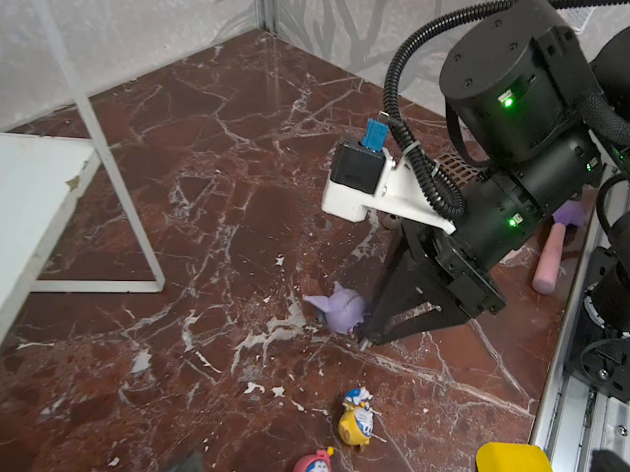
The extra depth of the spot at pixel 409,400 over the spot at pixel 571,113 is 14.7 cm.
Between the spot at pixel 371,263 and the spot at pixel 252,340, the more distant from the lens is the spot at pixel 371,263.
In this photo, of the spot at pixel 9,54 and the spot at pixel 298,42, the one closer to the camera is the spot at pixel 9,54.
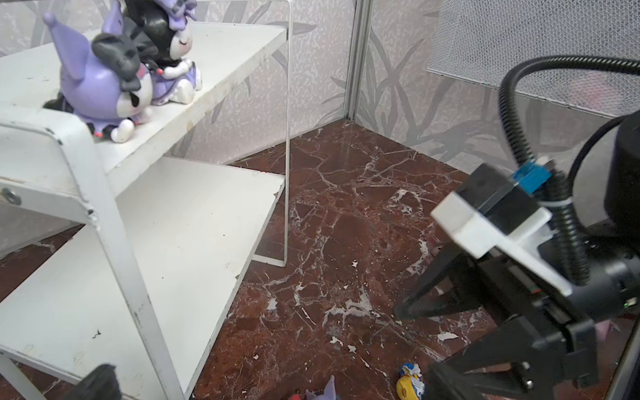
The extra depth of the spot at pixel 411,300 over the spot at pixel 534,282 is 5.7 cm.
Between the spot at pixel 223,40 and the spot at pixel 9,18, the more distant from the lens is the spot at pixel 9,18.
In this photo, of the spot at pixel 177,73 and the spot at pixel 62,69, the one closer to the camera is the spot at pixel 62,69.
